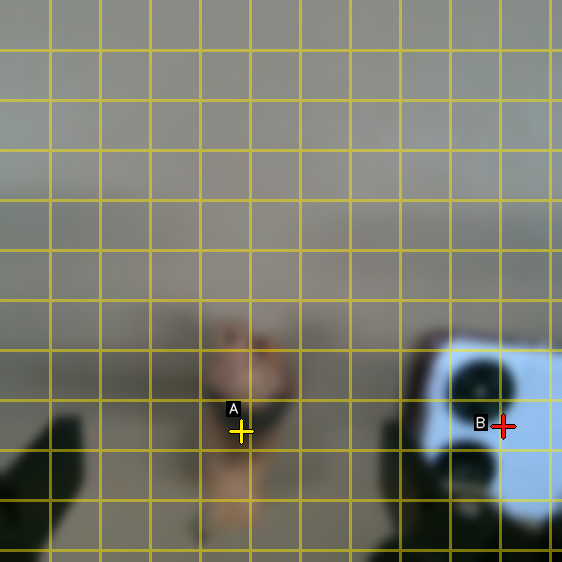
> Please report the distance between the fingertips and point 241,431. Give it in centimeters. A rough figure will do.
2 centimetres
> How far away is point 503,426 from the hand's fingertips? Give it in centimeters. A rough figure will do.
14 centimetres
